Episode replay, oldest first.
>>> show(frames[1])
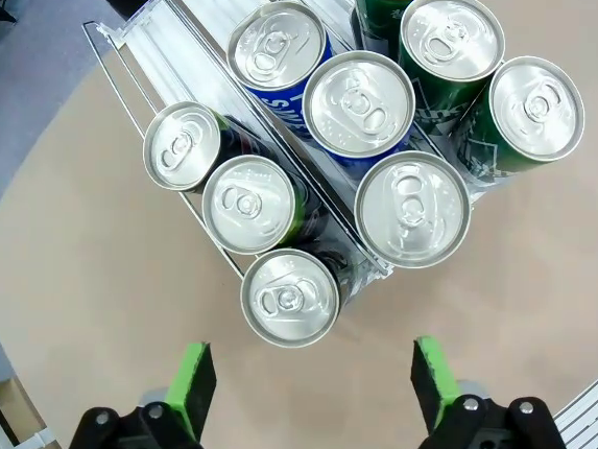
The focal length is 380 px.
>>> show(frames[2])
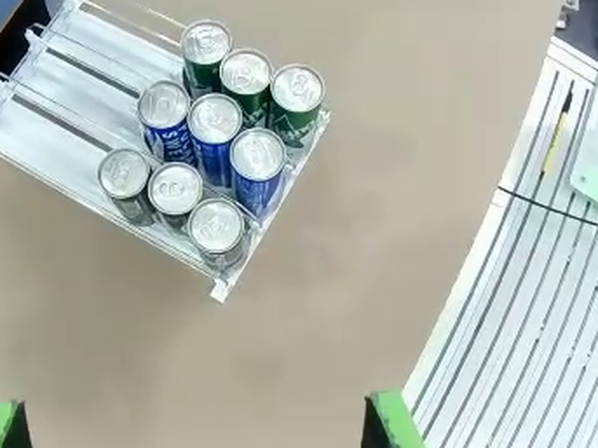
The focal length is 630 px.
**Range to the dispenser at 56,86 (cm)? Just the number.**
71.8

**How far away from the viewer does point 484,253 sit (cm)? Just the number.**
85.3

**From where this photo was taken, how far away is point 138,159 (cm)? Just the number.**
57.8

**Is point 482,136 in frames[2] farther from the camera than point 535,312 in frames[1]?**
yes

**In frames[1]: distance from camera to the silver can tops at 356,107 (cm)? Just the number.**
16.3

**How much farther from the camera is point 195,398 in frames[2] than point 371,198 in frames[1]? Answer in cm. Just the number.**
48.7

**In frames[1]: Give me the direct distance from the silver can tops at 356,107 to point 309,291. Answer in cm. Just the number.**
9.2

